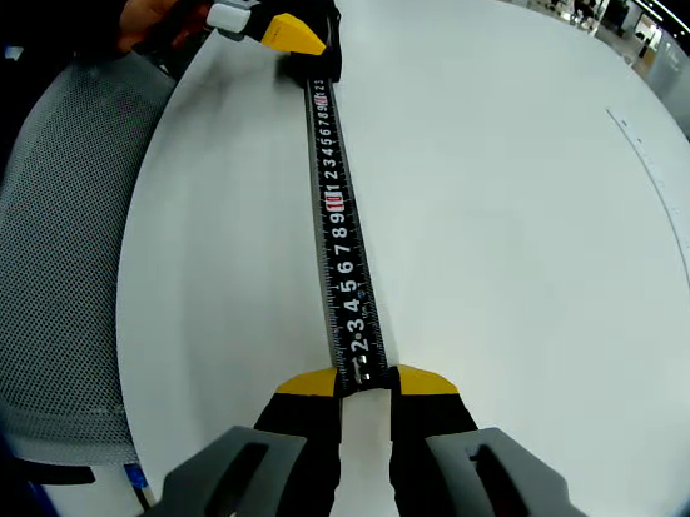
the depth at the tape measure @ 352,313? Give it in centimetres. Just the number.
11.7
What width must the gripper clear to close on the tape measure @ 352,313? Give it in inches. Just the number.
0.9
